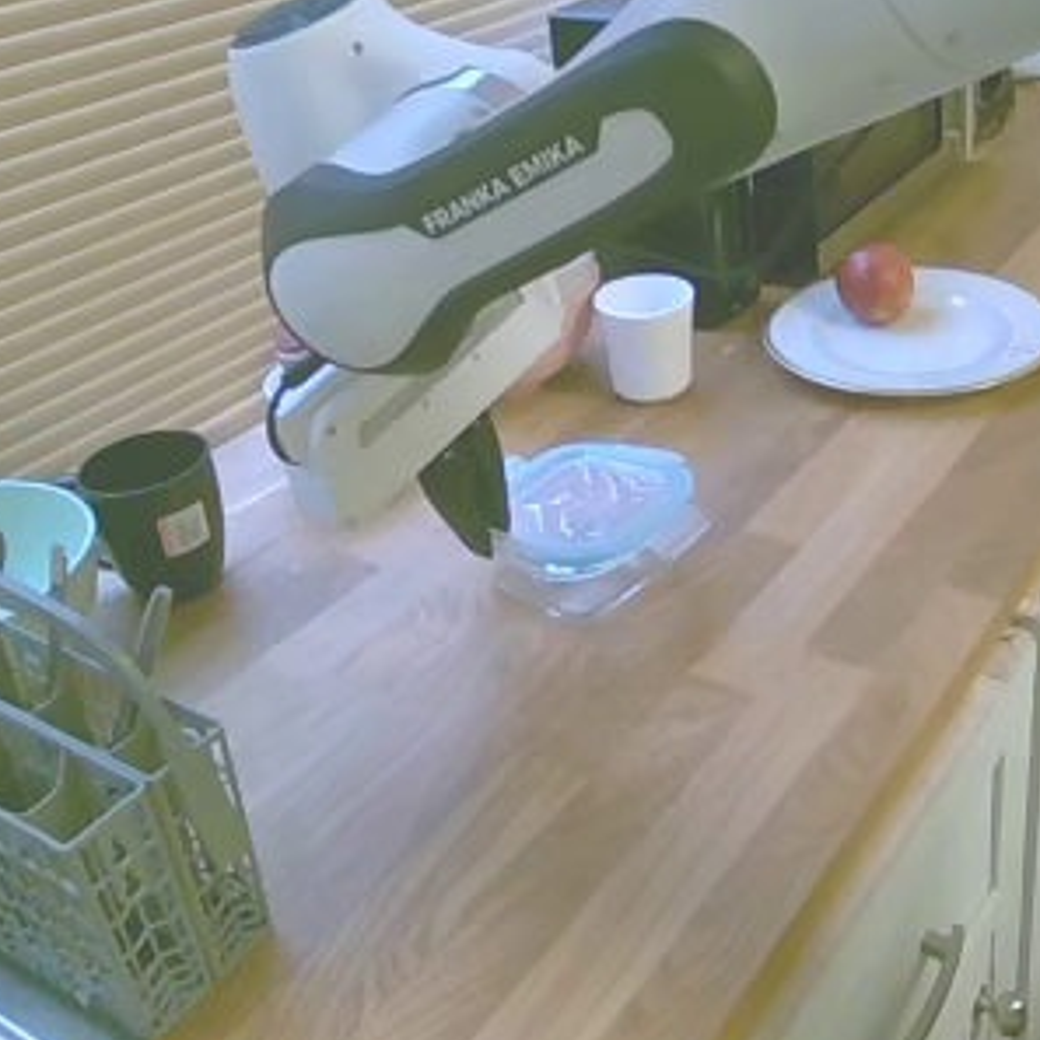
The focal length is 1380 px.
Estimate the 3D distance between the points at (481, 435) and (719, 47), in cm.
40.1
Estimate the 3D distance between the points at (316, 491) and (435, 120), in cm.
22.4
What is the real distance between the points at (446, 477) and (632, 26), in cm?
38.3
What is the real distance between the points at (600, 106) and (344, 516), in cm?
33.5
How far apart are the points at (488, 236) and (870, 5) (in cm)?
17.2
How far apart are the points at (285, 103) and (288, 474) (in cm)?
19.9
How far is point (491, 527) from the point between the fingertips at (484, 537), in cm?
1.3
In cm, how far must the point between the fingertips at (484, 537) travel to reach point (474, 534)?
1.9
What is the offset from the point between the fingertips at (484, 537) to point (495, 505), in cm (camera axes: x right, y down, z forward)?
0.9, -2.1, -1.6
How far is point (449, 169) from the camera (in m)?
0.524
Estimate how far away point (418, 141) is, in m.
0.589
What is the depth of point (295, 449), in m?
0.708
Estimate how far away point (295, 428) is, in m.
0.702
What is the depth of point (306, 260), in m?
0.563
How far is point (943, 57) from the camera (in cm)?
47.9
